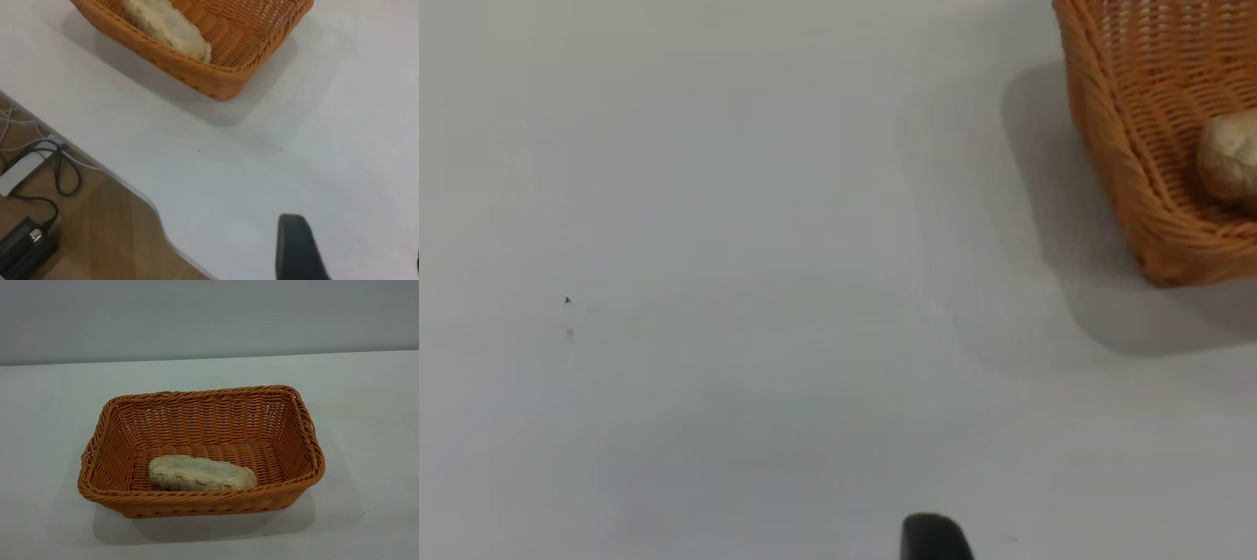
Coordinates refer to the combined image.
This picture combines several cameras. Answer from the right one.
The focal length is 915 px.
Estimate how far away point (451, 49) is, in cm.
58.7
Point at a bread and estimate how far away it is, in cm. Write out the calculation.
Position in the image: (1230, 155)
Endpoints: (1225, 116), (1225, 203)
Size in pixels = 203 - 116 = 87 px
True size ≈ 4.4 cm
Depth = focal length · true size / size in pixels = 915 · 4.4 / 87 = 46.3 cm
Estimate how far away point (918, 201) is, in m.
0.521
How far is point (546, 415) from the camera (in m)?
0.469
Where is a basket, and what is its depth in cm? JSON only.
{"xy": [1159, 224], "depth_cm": 40.4}
